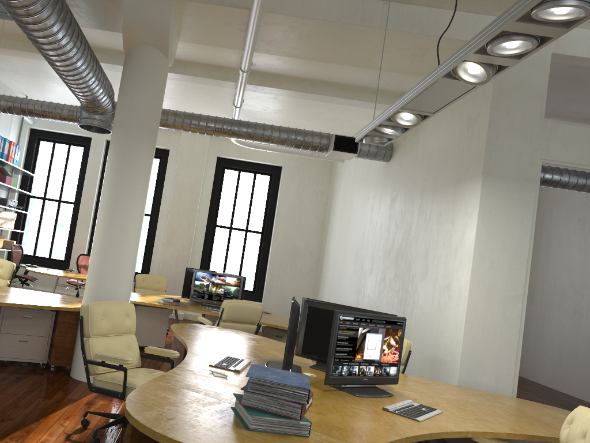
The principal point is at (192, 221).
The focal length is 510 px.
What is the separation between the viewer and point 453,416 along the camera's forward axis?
3.33 metres

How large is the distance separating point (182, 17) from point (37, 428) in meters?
4.45

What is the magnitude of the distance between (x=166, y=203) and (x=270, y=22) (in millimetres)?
7013

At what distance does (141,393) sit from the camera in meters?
2.71

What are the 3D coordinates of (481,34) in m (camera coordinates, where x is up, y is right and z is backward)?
(1.02, 1.58, -2.80)

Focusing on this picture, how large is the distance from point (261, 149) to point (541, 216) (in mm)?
6523

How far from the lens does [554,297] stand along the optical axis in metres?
10.7

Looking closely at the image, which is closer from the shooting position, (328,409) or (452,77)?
(328,409)

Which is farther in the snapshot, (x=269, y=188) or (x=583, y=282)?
(x=269, y=188)

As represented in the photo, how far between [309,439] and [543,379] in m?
10.9

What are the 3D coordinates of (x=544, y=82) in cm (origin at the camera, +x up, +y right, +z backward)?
(143, 360, -524)

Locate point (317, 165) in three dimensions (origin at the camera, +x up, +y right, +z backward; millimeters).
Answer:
(1325, 2961, -12177)

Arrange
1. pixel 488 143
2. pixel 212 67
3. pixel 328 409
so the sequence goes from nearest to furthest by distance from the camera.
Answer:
pixel 328 409 → pixel 488 143 → pixel 212 67

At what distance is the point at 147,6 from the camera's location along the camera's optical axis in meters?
5.45

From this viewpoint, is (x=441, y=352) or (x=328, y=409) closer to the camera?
(x=328, y=409)

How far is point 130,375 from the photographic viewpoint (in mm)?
3957

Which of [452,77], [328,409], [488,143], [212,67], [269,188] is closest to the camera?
[328,409]

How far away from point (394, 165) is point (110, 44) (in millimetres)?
4707

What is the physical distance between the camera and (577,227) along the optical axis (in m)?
10.3

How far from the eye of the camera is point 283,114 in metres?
9.80

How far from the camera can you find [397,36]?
5437 millimetres

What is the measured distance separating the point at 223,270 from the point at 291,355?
8719 mm

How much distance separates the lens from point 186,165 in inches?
473
